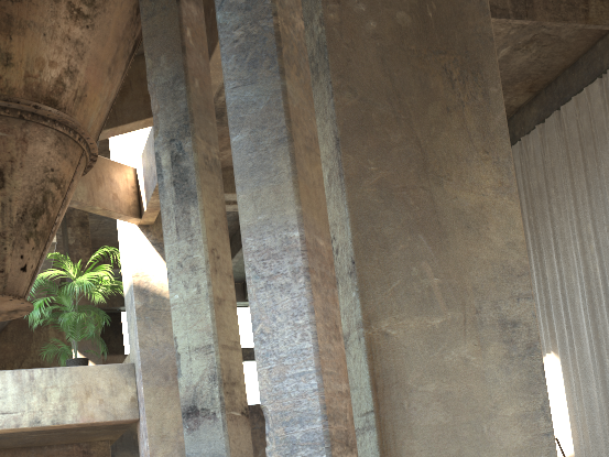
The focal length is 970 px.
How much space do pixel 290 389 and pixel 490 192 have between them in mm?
2062

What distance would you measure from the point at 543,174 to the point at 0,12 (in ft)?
43.8

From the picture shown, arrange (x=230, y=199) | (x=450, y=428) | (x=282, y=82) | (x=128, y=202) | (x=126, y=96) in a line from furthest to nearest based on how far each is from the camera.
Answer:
(x=230, y=199) > (x=128, y=202) > (x=126, y=96) > (x=450, y=428) > (x=282, y=82)

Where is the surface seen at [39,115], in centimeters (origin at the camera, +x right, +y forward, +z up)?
(-189, 717, 79)

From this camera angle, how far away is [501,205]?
18.8 ft

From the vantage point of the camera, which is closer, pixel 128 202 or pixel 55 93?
pixel 55 93

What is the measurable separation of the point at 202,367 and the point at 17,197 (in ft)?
6.82

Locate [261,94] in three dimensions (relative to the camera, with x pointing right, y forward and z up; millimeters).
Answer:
(-198, 4679, 611)

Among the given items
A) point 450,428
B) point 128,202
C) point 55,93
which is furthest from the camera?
point 128,202

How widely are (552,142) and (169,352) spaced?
31.3 feet

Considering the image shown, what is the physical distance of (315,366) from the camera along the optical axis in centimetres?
425

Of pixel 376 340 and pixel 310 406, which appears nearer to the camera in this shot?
pixel 310 406

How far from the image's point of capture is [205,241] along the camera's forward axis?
6261mm

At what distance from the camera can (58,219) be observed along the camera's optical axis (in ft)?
25.1

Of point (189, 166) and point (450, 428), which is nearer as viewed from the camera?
point (450, 428)

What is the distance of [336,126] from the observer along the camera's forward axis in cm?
555

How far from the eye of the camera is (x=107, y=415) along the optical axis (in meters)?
11.7

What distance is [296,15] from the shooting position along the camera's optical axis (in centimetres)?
496

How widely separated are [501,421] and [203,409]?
1.88m

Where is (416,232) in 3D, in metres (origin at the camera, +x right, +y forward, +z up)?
(0.63, 5.49, -0.03)

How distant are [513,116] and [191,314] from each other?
48.8 ft

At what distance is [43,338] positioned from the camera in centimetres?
2763

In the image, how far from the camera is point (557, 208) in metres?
18.1
